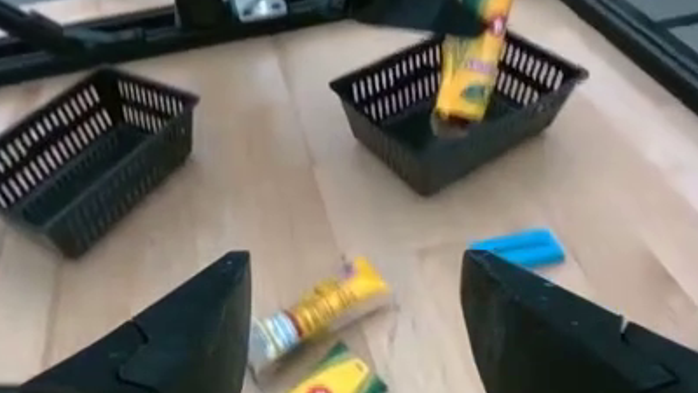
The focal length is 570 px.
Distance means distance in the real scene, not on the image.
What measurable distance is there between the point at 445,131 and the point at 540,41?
20.7 cm

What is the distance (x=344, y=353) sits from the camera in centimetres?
30.8

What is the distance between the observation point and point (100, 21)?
58.1cm

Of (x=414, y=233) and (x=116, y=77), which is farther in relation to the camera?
(x=116, y=77)

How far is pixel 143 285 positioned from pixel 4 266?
10.8 cm

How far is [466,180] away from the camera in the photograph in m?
0.42

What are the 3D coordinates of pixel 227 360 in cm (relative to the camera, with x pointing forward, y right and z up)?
(8.5, -1.8, -2.5)

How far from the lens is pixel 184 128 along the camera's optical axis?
16.57 inches

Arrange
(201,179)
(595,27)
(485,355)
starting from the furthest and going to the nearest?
(595,27), (201,179), (485,355)

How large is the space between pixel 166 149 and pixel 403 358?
22.6 centimetres

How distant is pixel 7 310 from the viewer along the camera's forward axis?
354 mm

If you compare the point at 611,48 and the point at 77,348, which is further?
the point at 611,48

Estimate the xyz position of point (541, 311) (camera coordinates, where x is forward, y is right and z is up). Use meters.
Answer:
(0.081, 0.026, -0.016)

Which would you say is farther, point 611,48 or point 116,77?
point 611,48

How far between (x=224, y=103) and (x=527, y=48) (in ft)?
0.85

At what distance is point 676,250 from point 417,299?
166 millimetres

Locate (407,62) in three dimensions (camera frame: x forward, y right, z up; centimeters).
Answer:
(46.0, 4.6, 10.8)

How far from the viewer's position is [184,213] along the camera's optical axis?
1.342ft

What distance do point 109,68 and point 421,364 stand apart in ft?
1.10

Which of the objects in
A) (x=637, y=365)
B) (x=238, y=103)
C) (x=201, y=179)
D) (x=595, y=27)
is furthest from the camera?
(x=595, y=27)

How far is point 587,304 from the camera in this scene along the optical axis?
3.34 inches

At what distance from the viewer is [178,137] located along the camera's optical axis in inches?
16.52

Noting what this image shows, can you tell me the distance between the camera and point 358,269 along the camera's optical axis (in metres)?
0.34
